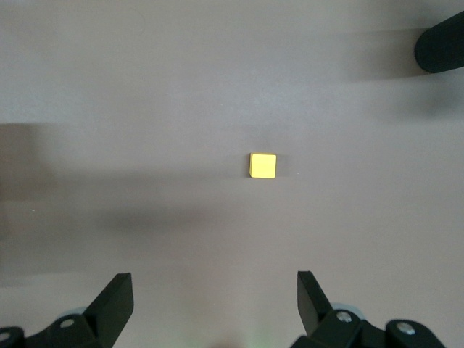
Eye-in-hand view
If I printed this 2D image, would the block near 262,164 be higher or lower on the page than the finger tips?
higher
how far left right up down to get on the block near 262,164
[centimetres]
right: 7.6 and up: 3.1
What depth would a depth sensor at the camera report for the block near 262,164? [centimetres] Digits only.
59.0
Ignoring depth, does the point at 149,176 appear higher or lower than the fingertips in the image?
higher
